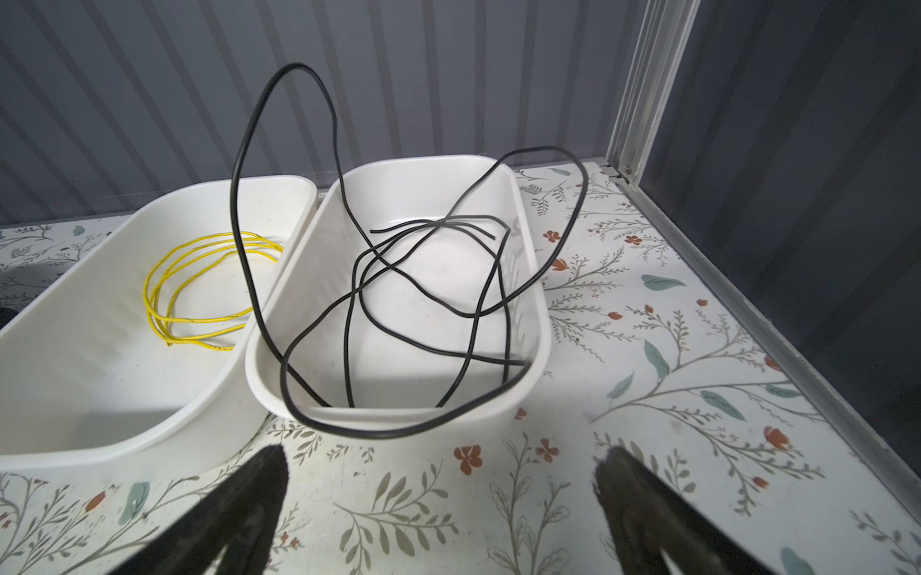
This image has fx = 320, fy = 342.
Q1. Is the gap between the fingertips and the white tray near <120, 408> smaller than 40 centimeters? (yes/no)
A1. Yes.

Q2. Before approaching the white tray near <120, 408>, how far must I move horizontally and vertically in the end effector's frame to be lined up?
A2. Left 22.3 centimeters, down 8.8 centimeters.

